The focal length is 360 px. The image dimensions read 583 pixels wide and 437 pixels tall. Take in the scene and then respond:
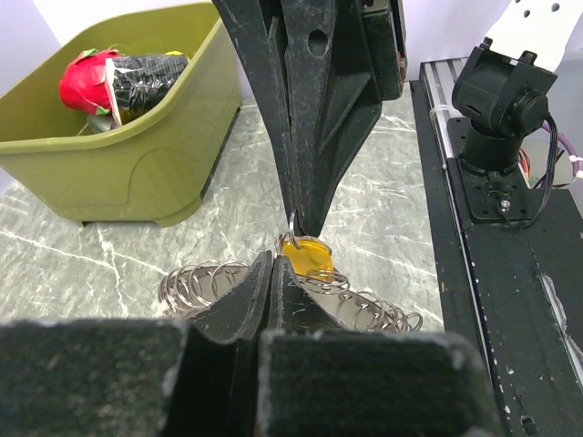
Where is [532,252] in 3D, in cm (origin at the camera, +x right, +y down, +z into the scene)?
(25.6, 3.4, 37.3)

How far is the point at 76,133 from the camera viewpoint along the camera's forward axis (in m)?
0.585

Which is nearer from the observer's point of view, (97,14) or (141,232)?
(141,232)

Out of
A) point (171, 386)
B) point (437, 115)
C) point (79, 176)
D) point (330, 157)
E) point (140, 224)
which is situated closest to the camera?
point (171, 386)

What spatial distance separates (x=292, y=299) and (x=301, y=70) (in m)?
0.086

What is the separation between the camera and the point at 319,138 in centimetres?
14.9

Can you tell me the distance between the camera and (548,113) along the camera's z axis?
1.208ft

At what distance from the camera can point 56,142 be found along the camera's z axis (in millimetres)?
368

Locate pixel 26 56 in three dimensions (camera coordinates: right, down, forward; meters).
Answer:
(-0.491, -0.306, 0.658)

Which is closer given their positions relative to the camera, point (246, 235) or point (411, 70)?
point (246, 235)

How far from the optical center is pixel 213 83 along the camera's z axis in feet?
1.696

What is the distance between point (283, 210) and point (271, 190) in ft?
0.149

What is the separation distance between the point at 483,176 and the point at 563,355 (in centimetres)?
22.1

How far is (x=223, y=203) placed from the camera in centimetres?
51.2

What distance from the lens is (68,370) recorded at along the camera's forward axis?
3.1 cm

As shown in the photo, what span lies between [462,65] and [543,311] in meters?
0.482

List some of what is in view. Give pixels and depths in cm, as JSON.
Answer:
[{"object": "yellow-headed key", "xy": [307, 252], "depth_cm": 15.7}]

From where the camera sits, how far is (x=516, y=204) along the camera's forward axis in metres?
0.410
